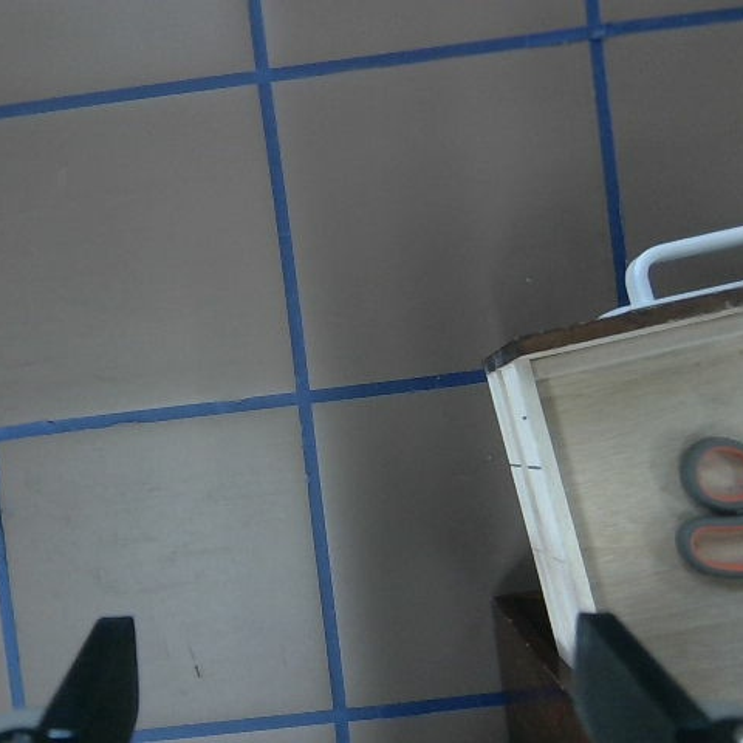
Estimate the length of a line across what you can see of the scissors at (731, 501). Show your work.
Physical size ≈ 7.6 cm
Edges: (731, 438), (731, 576)
Apparent size = 576 - 438 = 138 px
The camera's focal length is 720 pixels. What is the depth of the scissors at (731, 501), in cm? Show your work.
Distance from the camera = focal length × physical size / apparent size = 720 × 7.6 / 138 = 39.7 cm
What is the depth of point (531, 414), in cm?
37.1
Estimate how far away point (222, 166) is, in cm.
53.4
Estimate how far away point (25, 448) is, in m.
0.540
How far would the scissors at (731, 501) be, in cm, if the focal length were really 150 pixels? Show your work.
Distance from the camera = focal length × physical size / apparent size = 150 × 7.6 / 138 = 8.3 cm
